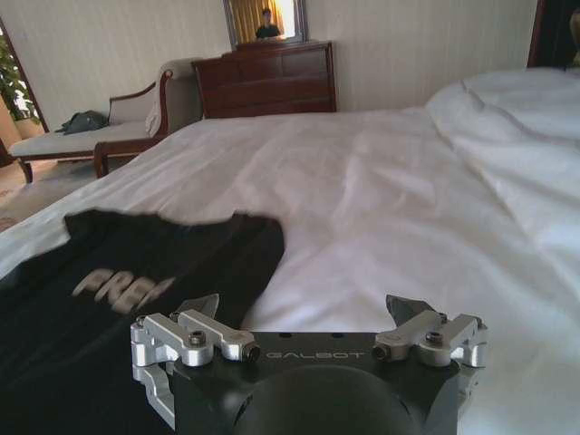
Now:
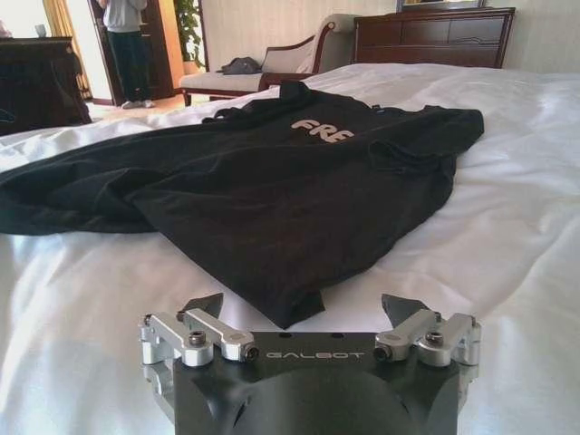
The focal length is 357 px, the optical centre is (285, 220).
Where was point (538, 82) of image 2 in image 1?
[349, 137]
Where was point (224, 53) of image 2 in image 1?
[61, 109]
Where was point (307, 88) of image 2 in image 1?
[102, 214]
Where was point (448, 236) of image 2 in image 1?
out of view
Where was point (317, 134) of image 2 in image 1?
[105, 295]
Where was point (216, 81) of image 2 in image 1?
[56, 143]
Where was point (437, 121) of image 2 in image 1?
[236, 249]
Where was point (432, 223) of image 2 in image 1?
out of view
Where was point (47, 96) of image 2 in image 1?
out of view
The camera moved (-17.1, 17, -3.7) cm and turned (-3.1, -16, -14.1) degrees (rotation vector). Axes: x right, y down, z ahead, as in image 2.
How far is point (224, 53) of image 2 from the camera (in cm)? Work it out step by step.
In image 1: (61, 109)
Lens distortion: small
Corrected for the turn = (61, 109) rotated by (3.1, 16, 14.1) degrees = (209, 66)
Shift in x = 209 - 224 = -15 px
Pixels from centre = 209 - 285 = -76 px
Depth = (focal length * move right - pixels from centre * move ahead) / shift = (357 * (-17.1) - (-76) * (-3.7)) / (-15) = (-6104.7 - 281.2) / (-15) = -6385.9 / (-15) = 425.7 cm
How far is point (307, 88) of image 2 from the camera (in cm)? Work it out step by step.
In image 1: (102, 214)
Lens distortion: small
Corrected for the turn = (102, 214) rotated by (3.1, 16, 14.1) degrees = (222, 167)
Shift in x = 222 - 307 = -85 px
Pixels from centre = 222 - 285 = -63 px
Depth = (focal length * move right - pixels from centre * move ahead) / shift = (357 * (-17.1) - (-63) * (-3.7)) / (-85) = (-6104.7 - 233.1) / (-85) = -6337.8 / (-85) = 74.6 cm
